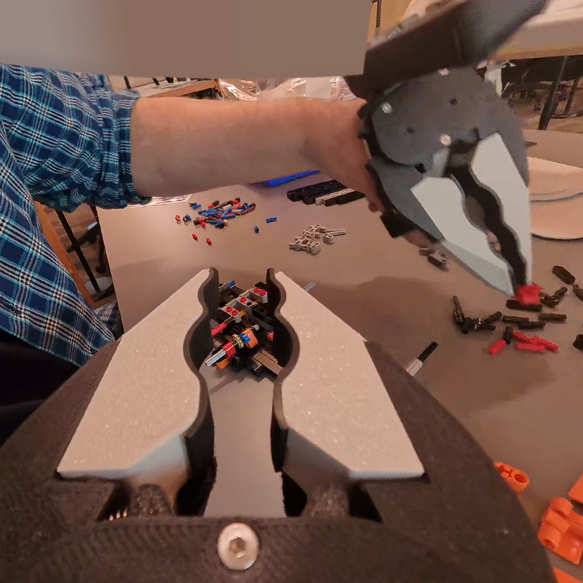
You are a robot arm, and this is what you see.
Weighing the spot at pixel 205,293 against the spot at pixel 181,372 for camera distance, the nearer is the spot at pixel 181,372.
The distance between the lens and the spot at pixel 415,426 is 8 centimetres.
From the lens, the spot at pixel 222,135 is about 32 centimetres away.
